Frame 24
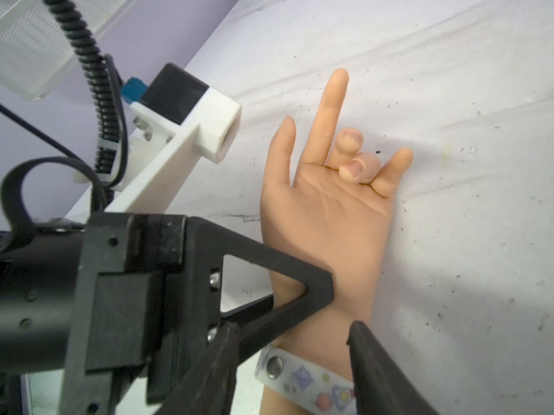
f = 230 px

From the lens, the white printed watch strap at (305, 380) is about 11.4 cm away.
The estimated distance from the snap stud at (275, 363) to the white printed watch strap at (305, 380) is 1.7 cm.
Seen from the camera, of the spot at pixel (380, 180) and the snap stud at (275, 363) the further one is the spot at pixel (380, 180).
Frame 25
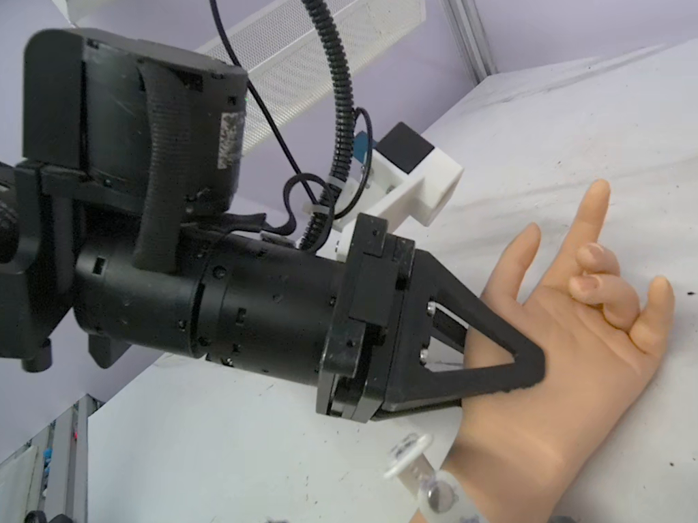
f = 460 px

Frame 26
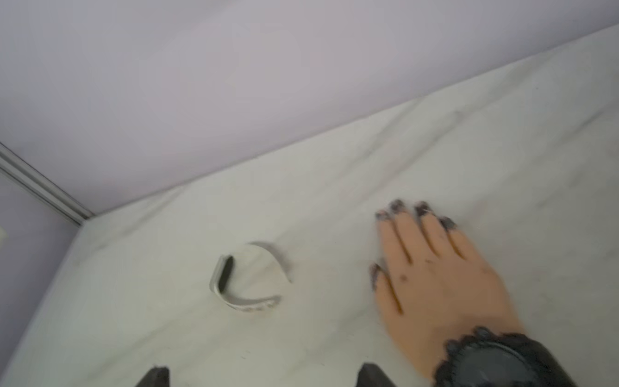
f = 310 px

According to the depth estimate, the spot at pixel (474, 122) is 37.7 cm from the camera.
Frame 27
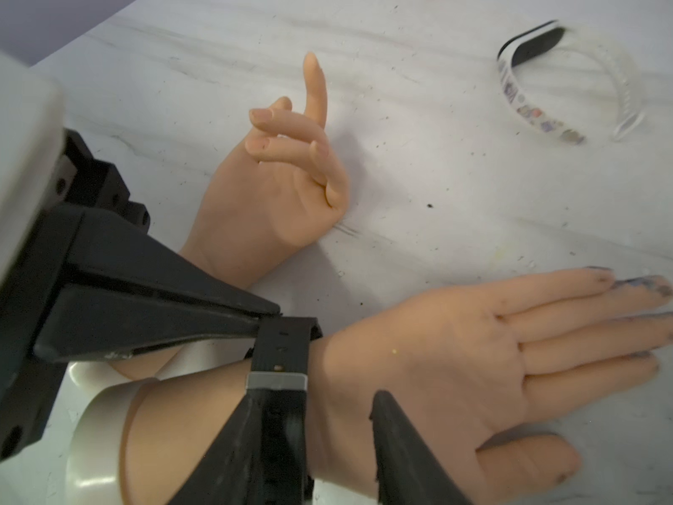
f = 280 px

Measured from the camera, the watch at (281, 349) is 10.5 cm away.
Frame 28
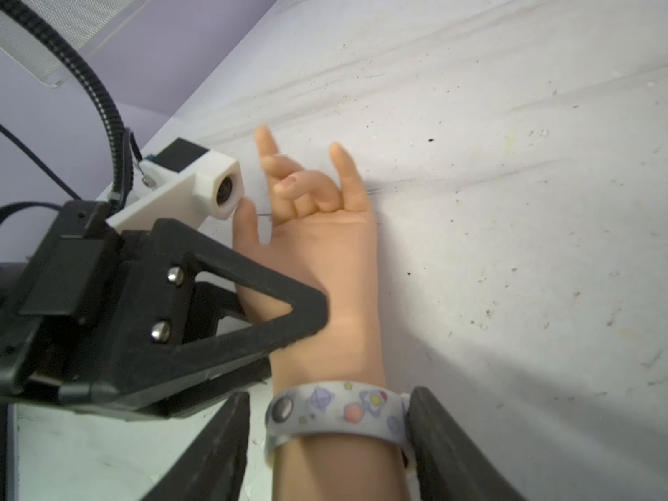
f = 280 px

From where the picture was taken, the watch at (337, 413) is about 10.1 cm away.
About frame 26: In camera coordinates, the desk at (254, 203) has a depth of 43.8 cm.
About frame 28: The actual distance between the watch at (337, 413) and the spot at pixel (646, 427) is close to 10.6 cm.
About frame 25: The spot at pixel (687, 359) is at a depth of 20.6 cm.
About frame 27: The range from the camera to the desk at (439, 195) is 19.9 cm.
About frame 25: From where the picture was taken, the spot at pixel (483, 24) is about 72.0 cm away.
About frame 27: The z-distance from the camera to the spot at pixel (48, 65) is 33.9 cm.
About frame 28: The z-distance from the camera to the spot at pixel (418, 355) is 14.0 cm.
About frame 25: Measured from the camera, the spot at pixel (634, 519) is 17.0 cm away.
